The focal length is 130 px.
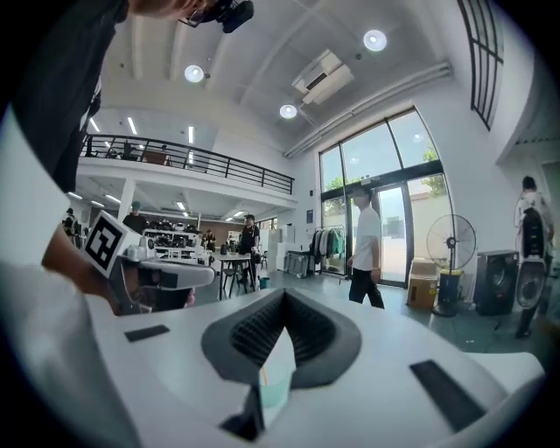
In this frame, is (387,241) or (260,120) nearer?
(387,241)

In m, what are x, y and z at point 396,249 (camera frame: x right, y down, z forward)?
(2.692, 0.665, 2.559)

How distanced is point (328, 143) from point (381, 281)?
4.733m

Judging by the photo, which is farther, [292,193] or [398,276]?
[292,193]

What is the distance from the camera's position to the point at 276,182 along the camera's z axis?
5088mm

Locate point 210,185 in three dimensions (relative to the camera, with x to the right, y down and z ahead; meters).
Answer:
(-2.059, -1.012, 3.365)

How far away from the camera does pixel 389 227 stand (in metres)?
2.768

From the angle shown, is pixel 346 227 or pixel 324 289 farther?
pixel 346 227

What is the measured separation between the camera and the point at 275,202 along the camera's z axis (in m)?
4.595

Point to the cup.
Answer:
[275,388]

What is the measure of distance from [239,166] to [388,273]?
5.401m

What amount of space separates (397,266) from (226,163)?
5.664m

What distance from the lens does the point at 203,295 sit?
7.145 ft

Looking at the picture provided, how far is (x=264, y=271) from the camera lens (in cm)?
457.7

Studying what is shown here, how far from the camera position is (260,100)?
12.748ft

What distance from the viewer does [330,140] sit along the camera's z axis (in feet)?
13.582

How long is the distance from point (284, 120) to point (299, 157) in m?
1.713

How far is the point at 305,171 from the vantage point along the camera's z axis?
5.055 meters
